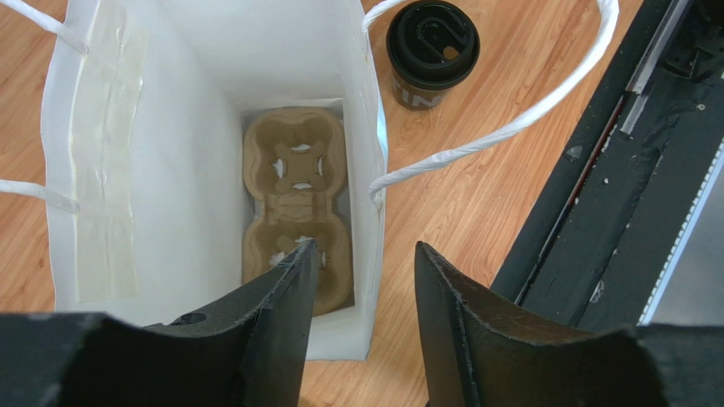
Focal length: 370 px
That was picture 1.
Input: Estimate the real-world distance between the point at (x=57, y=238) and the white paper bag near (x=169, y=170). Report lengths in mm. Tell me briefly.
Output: Straight line: 104 mm.
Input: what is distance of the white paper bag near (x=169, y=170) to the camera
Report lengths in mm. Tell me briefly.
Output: 245 mm from the camera.
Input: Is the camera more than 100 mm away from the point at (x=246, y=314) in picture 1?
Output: No.
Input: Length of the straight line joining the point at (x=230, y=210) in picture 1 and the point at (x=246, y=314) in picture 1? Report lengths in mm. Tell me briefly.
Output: Best guess: 295 mm.
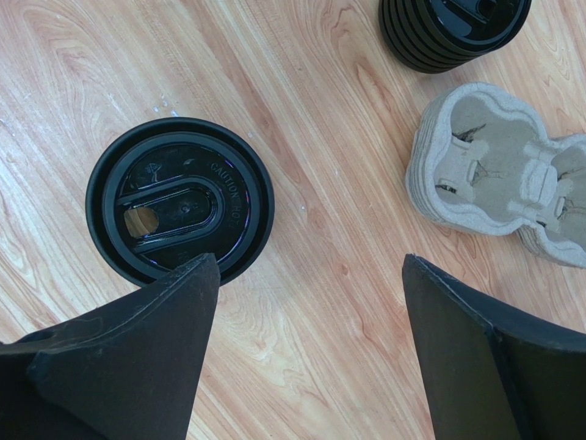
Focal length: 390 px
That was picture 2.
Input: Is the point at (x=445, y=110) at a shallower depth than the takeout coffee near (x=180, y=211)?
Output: No.
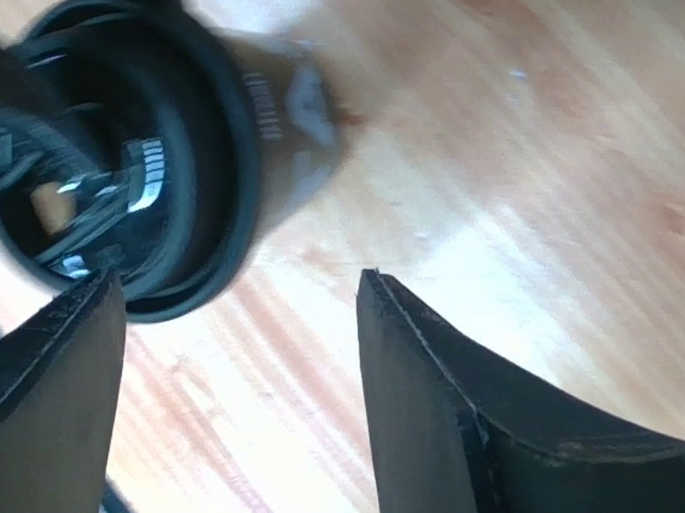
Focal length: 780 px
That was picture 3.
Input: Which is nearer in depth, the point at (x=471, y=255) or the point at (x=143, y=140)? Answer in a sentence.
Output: The point at (x=143, y=140) is nearer.
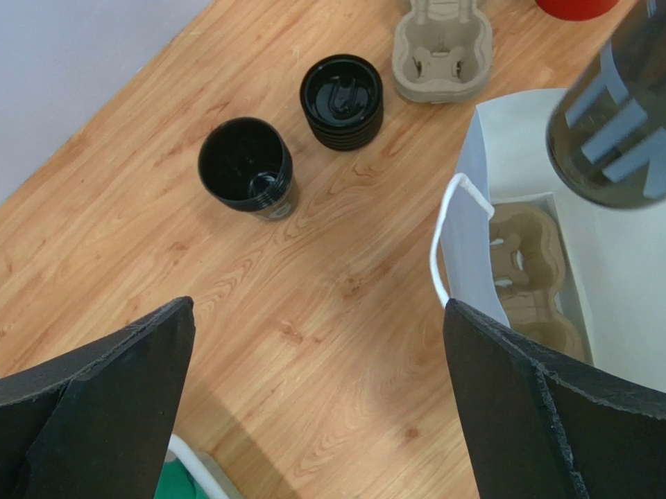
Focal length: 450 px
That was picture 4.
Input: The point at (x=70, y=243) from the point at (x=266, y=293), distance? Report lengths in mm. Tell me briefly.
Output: Around 283 mm.
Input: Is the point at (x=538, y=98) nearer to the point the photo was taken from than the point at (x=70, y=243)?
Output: Yes.
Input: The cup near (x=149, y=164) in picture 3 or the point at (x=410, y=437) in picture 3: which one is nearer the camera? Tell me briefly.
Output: Should be the point at (x=410, y=437) in picture 3.
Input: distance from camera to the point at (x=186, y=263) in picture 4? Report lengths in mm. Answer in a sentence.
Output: It's roughly 557 mm from the lens.
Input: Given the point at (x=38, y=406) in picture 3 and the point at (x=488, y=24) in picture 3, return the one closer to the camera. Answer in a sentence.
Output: The point at (x=38, y=406) in picture 3 is closer to the camera.
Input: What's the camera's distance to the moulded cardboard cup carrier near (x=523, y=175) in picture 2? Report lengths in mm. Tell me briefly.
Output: Somewhere near 296 mm.
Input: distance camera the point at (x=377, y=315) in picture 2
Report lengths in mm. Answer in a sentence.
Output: The point at (x=377, y=315) in picture 2 sits about 341 mm away.
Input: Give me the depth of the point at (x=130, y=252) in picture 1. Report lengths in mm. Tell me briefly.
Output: Looks like 190 mm.
